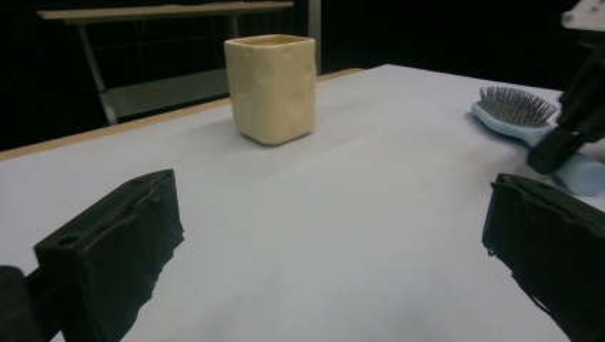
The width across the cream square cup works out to 10.0 centimetres.
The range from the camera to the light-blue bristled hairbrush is 37.1 centimetres.
